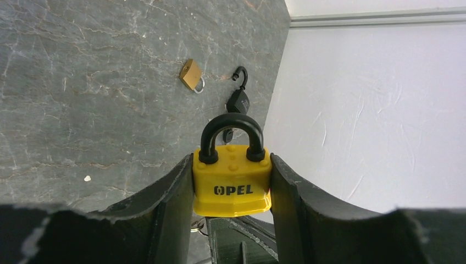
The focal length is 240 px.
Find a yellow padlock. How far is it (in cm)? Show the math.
Position in the image: (232, 168)
Opposite edges: (193, 165), (271, 165)
Span in pixels = 271 − 193 = 78 px
True span ≈ 4.3 cm
Distance from the camera = focal length × true span / span in pixels = 240 × 4.3 / 78 = 13.2 cm
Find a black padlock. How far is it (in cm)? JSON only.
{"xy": [238, 101], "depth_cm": 48.7}
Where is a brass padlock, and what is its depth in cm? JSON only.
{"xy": [189, 74], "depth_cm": 35.9}
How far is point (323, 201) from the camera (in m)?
0.080
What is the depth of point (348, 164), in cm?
62.4
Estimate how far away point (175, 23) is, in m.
0.332
